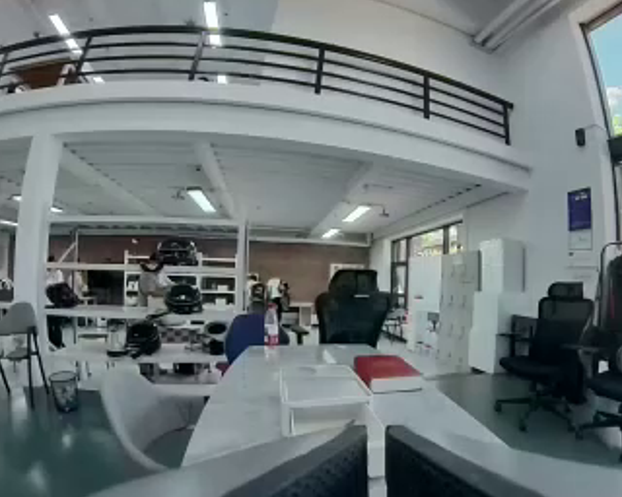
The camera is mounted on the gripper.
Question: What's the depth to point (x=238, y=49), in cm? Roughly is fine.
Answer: 291 cm

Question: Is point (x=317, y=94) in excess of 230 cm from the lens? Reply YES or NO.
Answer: YES

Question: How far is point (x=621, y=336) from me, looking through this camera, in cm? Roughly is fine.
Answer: 147 cm

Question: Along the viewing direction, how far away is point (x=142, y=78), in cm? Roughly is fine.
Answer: 277 cm

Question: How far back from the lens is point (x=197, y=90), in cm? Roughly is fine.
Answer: 252 cm

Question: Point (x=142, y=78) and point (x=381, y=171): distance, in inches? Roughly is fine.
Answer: 118 in

